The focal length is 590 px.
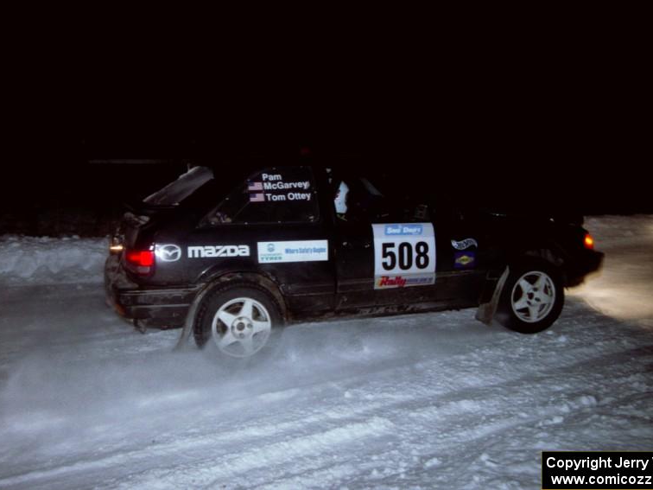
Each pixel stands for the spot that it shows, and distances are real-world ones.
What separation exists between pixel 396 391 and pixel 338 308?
111 centimetres

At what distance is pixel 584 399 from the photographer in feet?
13.9

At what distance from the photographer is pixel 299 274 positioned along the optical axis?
5.14 meters

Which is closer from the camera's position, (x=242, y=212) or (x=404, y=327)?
(x=242, y=212)

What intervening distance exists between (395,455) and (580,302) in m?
4.35

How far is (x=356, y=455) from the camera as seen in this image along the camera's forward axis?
359cm

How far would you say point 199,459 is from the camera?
11.7ft

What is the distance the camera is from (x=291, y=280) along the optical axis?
202 inches

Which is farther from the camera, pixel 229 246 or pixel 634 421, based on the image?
pixel 229 246

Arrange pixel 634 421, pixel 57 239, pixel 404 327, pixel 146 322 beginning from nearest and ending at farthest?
pixel 634 421 < pixel 146 322 < pixel 404 327 < pixel 57 239

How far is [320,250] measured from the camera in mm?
5142

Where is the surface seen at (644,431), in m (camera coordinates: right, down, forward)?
(2.06, 1.21, 3.79)

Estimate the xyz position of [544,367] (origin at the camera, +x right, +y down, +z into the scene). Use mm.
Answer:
(1834, 1031, 4921)

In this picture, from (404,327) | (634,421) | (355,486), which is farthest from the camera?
(404,327)

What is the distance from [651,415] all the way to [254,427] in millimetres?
2715

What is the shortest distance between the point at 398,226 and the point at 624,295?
12.3 feet

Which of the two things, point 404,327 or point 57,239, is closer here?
point 404,327

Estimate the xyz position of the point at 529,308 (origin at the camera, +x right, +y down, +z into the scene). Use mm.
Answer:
(2034, 639, 5856)

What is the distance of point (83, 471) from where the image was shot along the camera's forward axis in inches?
137

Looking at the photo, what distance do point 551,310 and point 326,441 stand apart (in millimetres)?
3183

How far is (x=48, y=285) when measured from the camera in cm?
761

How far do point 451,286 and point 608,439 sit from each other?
2.18 meters

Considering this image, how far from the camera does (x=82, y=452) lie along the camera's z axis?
12.1ft
